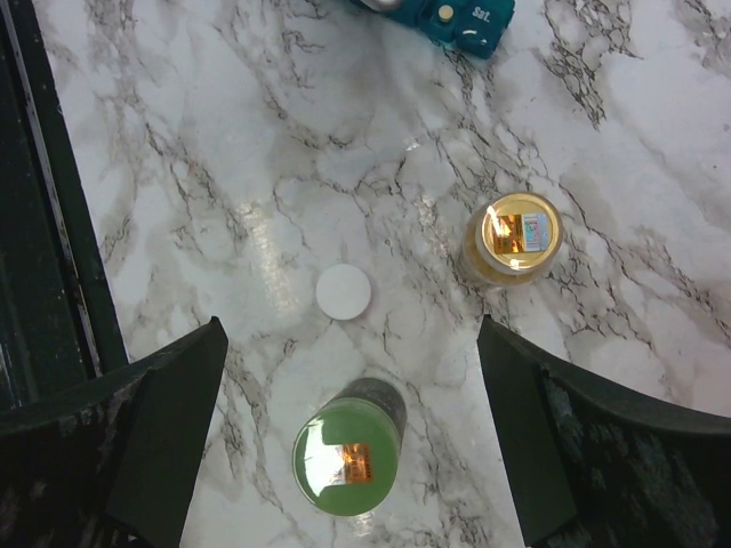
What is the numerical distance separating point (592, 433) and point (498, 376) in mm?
53

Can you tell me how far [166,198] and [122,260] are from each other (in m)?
0.059

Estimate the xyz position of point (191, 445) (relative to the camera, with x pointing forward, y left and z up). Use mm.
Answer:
(121, 48, -46)

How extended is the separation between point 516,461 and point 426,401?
196 millimetres

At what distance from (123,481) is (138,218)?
0.979ft

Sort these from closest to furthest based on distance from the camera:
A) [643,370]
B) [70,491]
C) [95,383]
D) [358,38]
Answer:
1. [70,491]
2. [95,383]
3. [643,370]
4. [358,38]

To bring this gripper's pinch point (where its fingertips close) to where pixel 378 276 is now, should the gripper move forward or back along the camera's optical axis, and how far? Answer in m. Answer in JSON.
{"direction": "forward", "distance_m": 0.168}

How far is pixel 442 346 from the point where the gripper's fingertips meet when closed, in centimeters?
17.0

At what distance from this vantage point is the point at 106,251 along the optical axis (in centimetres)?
34.5

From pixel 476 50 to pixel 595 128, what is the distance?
0.098 meters

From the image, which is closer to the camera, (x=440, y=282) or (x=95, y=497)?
(x=95, y=497)

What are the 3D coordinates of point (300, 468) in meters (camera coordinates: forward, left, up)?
(0.207, 0.031, -0.089)

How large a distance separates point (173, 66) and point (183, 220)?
0.125m

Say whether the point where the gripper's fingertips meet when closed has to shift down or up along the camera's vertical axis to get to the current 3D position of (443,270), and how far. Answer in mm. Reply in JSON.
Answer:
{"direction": "up", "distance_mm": 24}

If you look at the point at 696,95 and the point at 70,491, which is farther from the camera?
the point at 696,95

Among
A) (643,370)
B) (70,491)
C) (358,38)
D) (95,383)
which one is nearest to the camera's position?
(70,491)

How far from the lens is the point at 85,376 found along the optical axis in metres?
0.341

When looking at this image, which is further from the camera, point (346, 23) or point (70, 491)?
point (346, 23)

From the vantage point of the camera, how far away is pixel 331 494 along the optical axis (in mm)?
204

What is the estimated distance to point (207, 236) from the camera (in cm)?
33.5

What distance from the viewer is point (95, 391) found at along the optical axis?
0.092 m

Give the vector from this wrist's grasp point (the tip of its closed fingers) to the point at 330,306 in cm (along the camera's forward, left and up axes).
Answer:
(15.9, 2.0, -0.1)

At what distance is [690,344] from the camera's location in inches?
11.32

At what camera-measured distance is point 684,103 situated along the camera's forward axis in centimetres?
30.0

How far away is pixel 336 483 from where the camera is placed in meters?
0.204

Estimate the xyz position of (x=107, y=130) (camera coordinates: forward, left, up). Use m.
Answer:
(0.354, 0.208, 0.116)

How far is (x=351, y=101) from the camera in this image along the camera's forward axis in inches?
12.98
